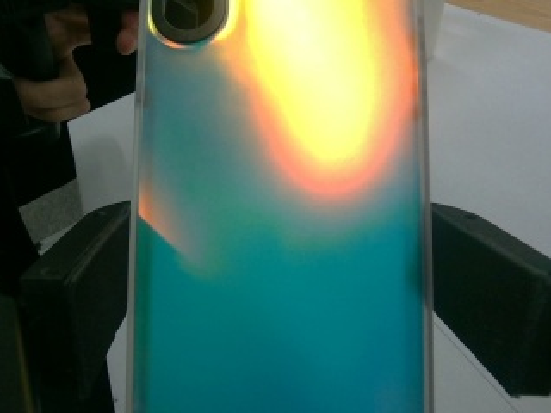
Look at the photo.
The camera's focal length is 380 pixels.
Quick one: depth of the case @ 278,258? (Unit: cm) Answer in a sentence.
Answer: The depth of the case @ 278,258 is 7.7 centimeters.
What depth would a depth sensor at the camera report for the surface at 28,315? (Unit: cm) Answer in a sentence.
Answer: The image puts the surface at 28,315 at a depth of 5.7 centimeters.
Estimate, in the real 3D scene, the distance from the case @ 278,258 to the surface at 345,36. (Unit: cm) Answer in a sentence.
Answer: Taking depth into account, the case @ 278,258 and the surface at 345,36 are 5.2 centimeters apart.
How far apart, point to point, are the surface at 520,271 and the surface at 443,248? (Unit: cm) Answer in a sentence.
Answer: In the real scene, the surface at 520,271 and the surface at 443,248 are separated by 1.6 centimeters, point to point.
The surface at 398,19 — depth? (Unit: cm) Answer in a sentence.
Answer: The distance from the camera to the surface at 398,19 is 8.7 centimeters.
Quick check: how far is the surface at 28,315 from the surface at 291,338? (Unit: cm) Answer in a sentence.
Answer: The vector from the surface at 28,315 to the surface at 291,338 has a length of 4.8 centimeters.
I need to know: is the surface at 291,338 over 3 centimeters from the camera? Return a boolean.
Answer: true
